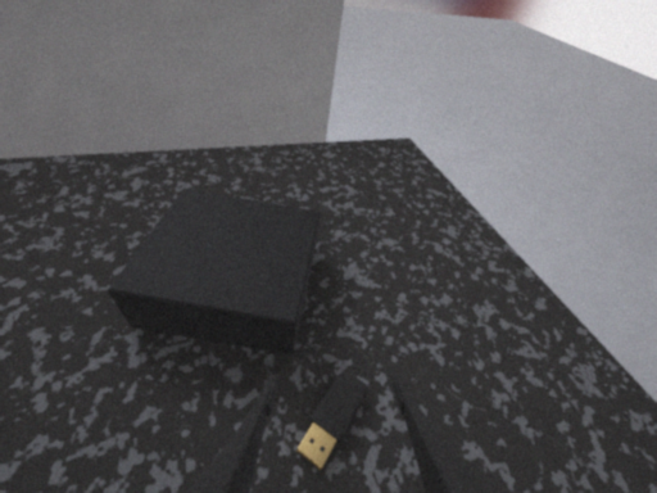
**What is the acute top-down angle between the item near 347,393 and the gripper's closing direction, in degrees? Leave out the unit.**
57

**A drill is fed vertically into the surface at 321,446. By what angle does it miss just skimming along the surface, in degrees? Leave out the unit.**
90

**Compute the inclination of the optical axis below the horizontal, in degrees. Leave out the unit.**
46

